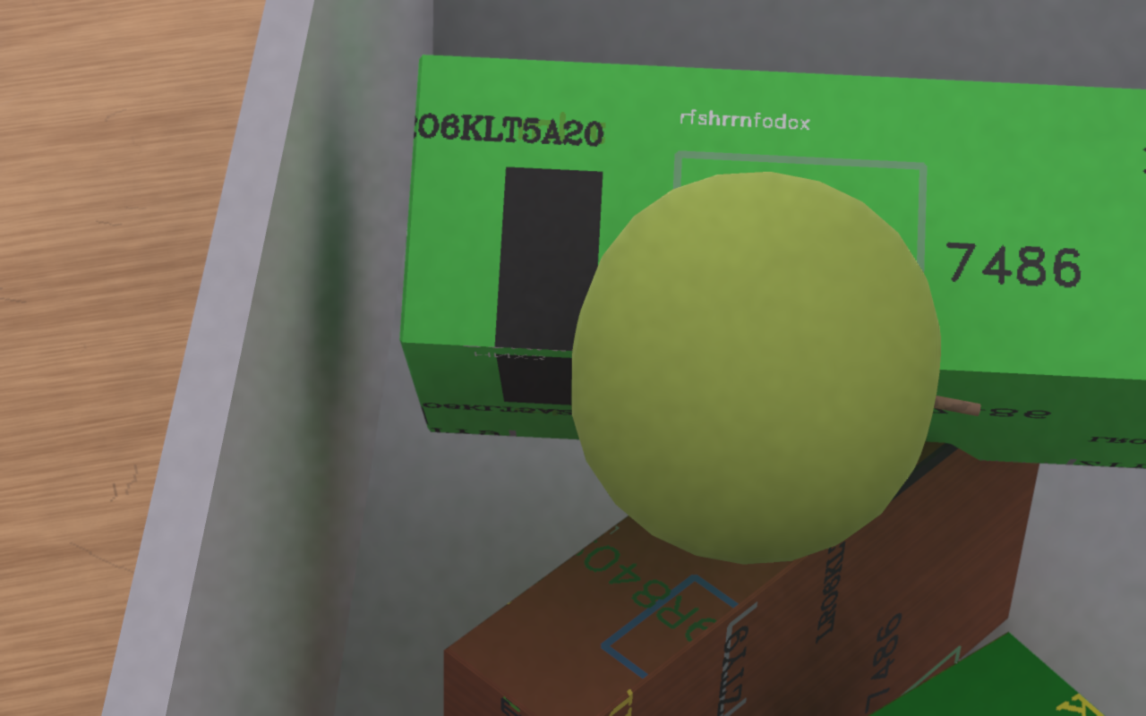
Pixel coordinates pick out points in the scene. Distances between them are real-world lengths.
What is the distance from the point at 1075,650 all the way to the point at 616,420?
0.26 metres

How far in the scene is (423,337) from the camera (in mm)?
594

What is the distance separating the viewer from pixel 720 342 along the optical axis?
0.52 m

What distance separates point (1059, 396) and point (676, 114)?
0.338 feet

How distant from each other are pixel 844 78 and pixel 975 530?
5.91 inches

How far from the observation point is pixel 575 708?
1.974ft

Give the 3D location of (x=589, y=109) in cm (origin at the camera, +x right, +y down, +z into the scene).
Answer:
(0.4, -5.3, 60.4)

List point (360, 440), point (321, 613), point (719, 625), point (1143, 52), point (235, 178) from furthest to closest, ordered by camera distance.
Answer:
point (1143, 52) → point (360, 440) → point (321, 613) → point (719, 625) → point (235, 178)

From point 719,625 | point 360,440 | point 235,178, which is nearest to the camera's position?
point 235,178

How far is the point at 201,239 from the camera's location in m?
0.86

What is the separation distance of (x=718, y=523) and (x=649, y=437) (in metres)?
0.02

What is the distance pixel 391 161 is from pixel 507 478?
0.10m

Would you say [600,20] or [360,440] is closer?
[360,440]

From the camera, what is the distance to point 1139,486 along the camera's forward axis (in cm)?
79.5

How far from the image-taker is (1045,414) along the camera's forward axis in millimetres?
629

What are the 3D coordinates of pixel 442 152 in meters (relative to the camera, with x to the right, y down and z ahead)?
(-0.028, -0.044, 0.603)

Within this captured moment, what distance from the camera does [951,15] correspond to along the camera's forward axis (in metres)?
0.91

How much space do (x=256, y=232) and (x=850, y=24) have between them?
16.81 inches

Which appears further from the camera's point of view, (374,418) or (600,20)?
(600,20)

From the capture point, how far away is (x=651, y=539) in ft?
2.10

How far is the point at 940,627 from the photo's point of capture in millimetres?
721

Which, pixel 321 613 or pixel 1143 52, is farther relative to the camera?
pixel 1143 52

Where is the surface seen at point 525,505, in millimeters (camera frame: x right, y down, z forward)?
(-13, 41, 781)
